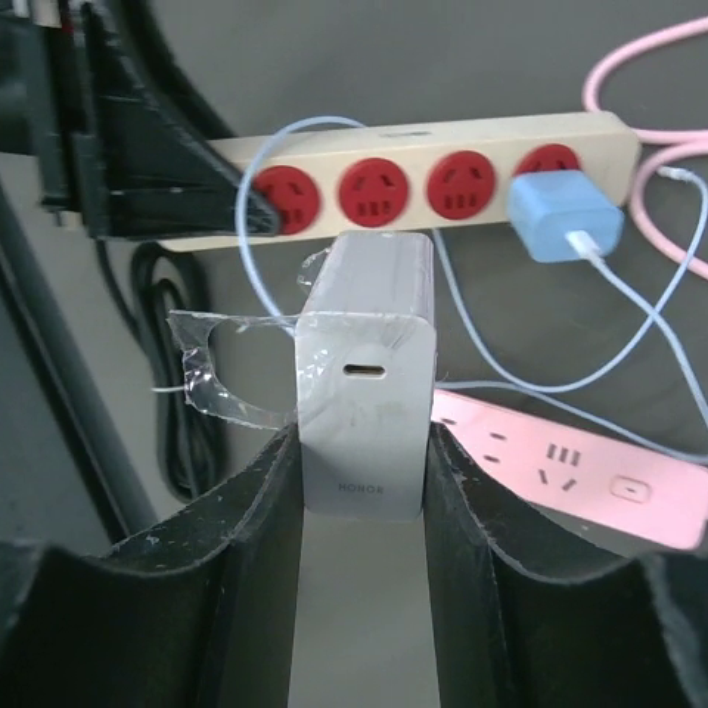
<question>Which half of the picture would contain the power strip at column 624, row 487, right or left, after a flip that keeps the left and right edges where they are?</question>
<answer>right</answer>
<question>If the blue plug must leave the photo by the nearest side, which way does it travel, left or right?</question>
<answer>right</answer>
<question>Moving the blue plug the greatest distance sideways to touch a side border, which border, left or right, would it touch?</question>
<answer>left</answer>
